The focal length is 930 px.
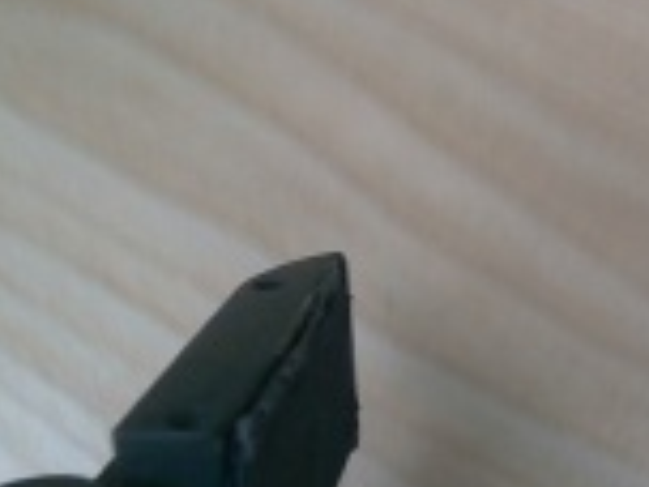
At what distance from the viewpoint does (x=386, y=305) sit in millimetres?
124

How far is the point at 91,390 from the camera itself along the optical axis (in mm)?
131

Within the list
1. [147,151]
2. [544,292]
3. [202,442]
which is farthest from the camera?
[147,151]

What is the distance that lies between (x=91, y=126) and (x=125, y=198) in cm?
1.5

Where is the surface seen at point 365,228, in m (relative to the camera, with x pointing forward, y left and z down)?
(0.130, -0.006, -0.002)

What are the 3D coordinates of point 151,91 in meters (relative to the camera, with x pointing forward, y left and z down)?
(0.151, 0.025, -0.023)

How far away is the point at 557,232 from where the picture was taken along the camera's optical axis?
121 millimetres

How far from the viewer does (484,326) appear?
118 millimetres

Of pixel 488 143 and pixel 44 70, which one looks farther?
pixel 44 70

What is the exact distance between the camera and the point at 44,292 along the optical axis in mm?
140

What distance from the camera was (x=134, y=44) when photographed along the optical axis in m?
0.16

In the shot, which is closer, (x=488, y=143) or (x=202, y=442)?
(x=202, y=442)

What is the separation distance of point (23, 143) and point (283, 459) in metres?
0.09

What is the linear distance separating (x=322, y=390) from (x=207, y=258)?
53 millimetres

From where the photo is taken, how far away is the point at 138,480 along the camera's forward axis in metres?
0.07

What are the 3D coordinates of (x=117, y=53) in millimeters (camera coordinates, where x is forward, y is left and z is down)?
(156, 31, -30)

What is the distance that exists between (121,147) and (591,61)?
7.0 cm

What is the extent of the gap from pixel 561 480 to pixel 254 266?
0.05 m

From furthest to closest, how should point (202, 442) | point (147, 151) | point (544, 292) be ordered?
point (147, 151), point (544, 292), point (202, 442)

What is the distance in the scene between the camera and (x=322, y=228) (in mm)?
132

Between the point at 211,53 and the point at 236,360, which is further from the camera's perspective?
the point at 211,53

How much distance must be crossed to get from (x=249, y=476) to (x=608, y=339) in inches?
2.36

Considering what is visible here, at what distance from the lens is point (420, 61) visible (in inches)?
5.48
